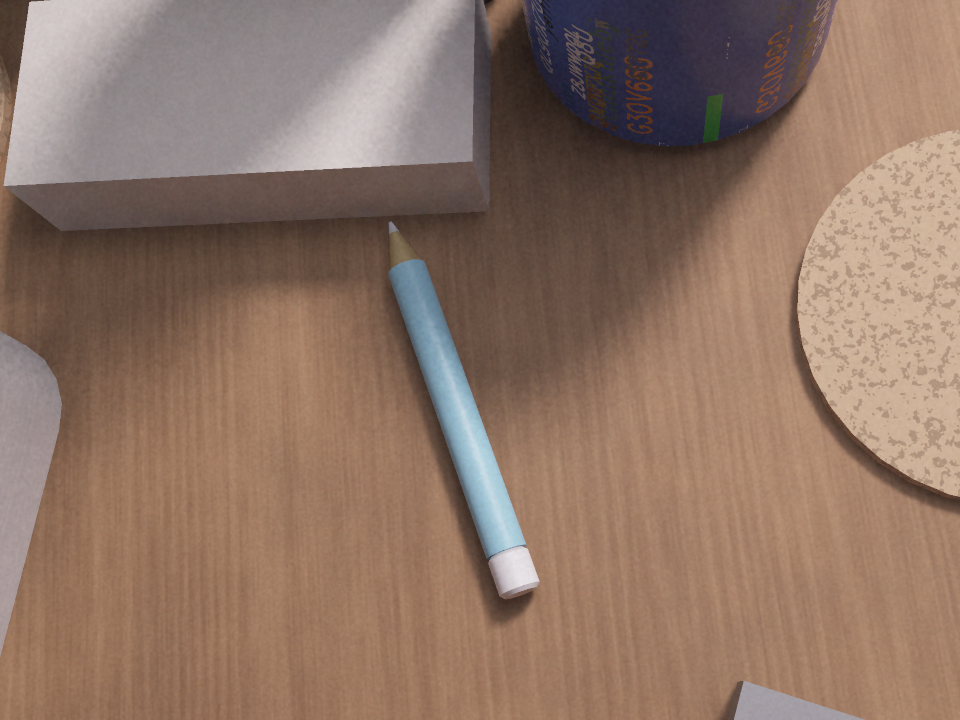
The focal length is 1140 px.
Give me the depth of the block near (x=250, y=111). I need it in m. No need to be exact.
0.28m.
From this vantage point, how far off is the pen near (x=460, y=422) (m)? No need to be exact.
0.27m.
Tell me how far it is between the block near (x=250, y=111) and the pen near (x=460, y=422). I need it in m. No need to be exact.
0.09m.
What's the depth to the point at (x=553, y=335) (m)? No need to be exact.
0.29m.
Taking 0.1m as the threshold, is the point at (x=542, y=609) beyond it from the camera? Reply YES or NO.
YES.
How far away from the viewer does the point at (x=742, y=297) sit (m)? No need to be exact.
0.28m.
Are the camera and the point at (x=876, y=306) separated by more than 0.2m? Reply YES or NO.
YES.
Quick one: depth of the point at (x=120, y=223) (m)? No need to be exact.
0.31m.
